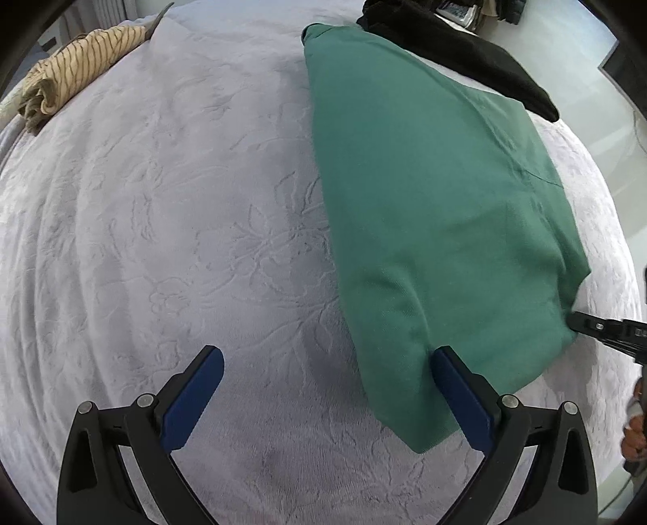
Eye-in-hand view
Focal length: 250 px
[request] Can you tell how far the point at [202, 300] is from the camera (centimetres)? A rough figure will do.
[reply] About 14 cm from the camera.
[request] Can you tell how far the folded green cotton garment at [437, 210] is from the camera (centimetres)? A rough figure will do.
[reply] About 12 cm from the camera.
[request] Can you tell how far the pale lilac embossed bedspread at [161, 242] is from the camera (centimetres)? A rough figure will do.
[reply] About 15 cm from the camera.
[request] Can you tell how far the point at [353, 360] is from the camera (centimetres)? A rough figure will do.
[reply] About 14 cm from the camera.
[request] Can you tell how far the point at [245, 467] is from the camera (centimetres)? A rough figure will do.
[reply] About 12 cm from the camera.
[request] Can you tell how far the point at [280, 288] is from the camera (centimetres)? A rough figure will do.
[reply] About 15 cm from the camera.
